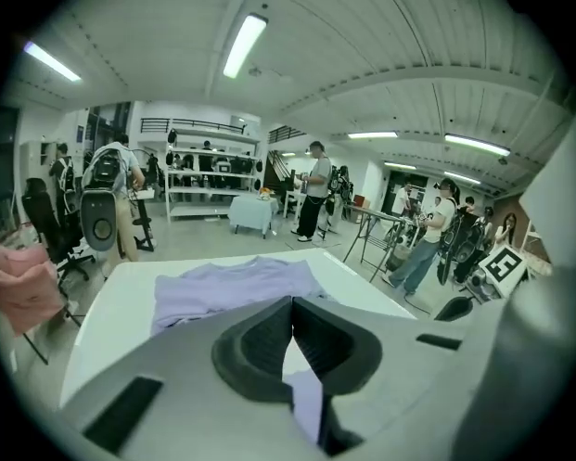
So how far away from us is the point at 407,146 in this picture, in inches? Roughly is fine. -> Its depth is about 117in.
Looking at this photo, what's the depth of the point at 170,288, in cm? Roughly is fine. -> About 27cm from the camera.
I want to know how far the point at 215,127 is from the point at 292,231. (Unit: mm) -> Just about 8014mm.
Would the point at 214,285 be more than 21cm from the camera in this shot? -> Yes.
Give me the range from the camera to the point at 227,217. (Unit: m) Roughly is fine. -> Around 3.10m.
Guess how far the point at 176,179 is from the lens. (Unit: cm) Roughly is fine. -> It's about 297cm away.
